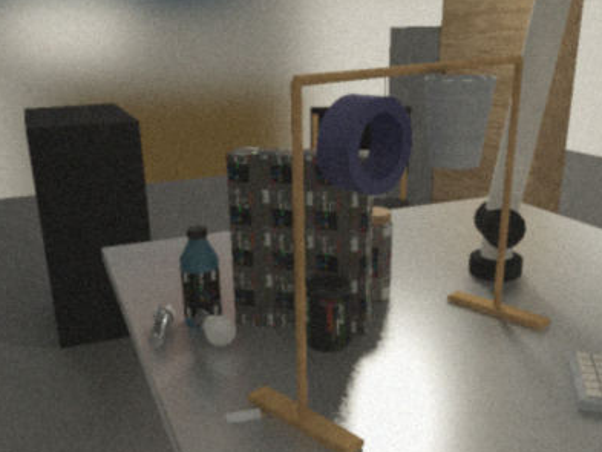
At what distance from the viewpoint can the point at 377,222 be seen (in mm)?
1020

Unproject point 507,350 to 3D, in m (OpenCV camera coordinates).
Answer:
(0.286, 0.172, 0.897)

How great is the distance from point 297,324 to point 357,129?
0.713ft

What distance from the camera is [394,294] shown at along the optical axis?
1.093 metres

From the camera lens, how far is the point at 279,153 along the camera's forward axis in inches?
35.68

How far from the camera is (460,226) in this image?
57.85 inches

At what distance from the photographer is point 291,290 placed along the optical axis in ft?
3.123

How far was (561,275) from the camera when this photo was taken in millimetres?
1168

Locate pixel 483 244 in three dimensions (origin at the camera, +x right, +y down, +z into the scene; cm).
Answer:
(32.3, 3.3, 116.0)

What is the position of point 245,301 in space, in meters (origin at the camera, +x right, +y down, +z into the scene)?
(-0.083, 0.113, 0.975)

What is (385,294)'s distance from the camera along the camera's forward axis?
1.059 meters

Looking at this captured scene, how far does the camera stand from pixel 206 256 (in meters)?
0.954

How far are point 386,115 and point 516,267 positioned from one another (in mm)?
516

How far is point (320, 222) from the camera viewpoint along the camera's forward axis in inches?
35.89

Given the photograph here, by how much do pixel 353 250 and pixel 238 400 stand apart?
26.7cm

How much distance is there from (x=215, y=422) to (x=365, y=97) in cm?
40.4
